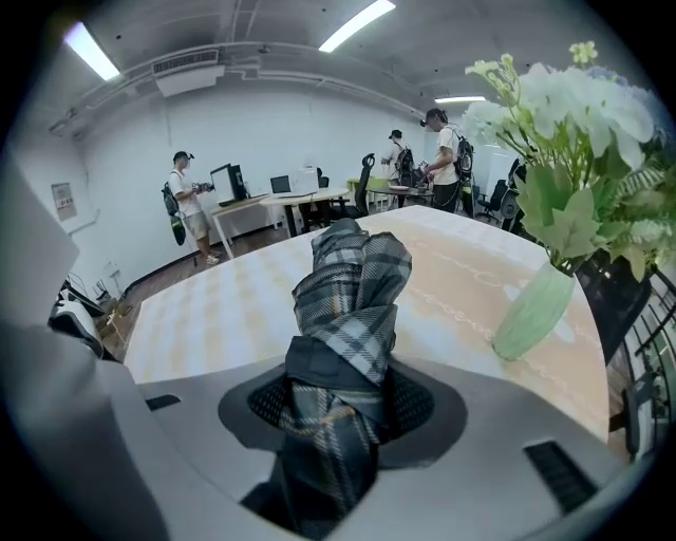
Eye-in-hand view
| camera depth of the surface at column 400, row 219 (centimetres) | 61.4 |
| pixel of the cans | no cans visible |
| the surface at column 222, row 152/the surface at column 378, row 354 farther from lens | surface at column 222, row 152 |
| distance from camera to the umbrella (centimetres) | 7.6 |
